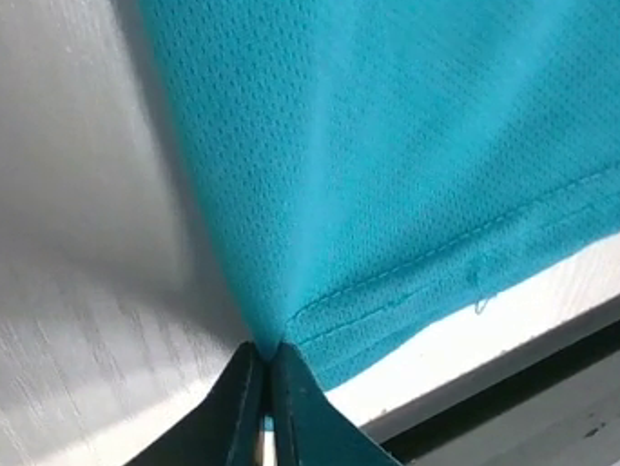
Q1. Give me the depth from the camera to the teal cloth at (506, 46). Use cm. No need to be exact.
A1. 13 cm

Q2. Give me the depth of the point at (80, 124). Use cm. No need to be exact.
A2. 10 cm

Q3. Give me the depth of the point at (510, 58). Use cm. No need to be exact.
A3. 14 cm

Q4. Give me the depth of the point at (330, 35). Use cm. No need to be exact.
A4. 11 cm

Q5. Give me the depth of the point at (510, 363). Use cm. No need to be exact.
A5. 24 cm

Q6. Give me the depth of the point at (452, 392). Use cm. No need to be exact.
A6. 23 cm

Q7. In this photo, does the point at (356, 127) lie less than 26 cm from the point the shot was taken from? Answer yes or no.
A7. yes

